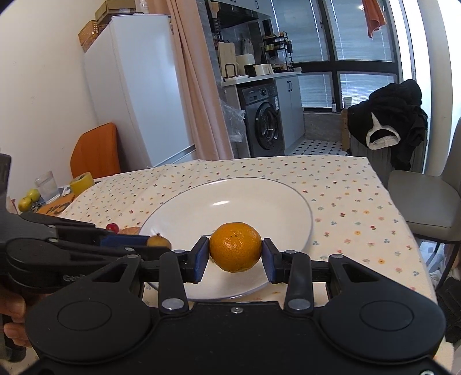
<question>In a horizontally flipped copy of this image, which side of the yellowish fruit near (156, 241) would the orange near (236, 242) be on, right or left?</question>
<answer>left</answer>
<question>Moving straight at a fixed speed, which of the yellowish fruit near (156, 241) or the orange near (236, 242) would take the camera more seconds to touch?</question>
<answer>the yellowish fruit</answer>
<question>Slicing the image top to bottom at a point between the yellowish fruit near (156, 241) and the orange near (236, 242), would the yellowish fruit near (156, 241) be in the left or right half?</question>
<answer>left</answer>
